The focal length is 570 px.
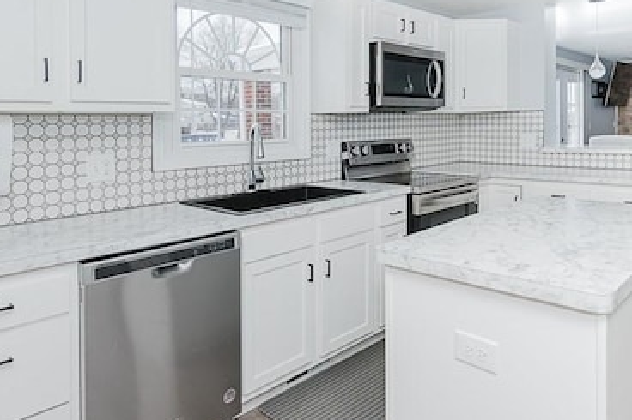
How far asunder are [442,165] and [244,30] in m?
2.27

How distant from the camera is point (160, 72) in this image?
247 centimetres

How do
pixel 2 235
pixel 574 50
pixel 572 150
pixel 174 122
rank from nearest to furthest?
pixel 2 235 → pixel 174 122 → pixel 572 150 → pixel 574 50

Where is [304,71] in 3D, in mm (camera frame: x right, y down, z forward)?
(-61, -866, 3523)

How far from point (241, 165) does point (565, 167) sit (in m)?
2.68

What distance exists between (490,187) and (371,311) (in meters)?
1.60

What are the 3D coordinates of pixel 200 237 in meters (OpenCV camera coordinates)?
(-0.45, 0.11, 2.26)

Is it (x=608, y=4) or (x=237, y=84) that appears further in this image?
(x=608, y=4)

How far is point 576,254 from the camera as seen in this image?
1506 millimetres

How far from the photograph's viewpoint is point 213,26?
3117 mm

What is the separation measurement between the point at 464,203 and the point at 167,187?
210cm

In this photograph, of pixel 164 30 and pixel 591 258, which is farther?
pixel 164 30

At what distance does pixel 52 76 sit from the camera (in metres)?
2.16

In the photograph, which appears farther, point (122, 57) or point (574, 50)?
point (574, 50)

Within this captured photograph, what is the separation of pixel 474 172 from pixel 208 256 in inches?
109

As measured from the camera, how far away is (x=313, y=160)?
11.9 ft

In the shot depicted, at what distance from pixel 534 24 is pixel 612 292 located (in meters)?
3.97

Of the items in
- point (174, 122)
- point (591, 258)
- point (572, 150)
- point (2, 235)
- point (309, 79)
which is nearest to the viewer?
point (591, 258)

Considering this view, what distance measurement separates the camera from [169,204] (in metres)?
2.83

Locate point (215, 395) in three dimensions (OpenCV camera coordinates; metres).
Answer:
(-0.41, 0.76, 2.37)

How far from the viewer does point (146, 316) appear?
2090 millimetres

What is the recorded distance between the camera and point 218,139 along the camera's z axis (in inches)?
125

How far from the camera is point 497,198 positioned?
4.17m
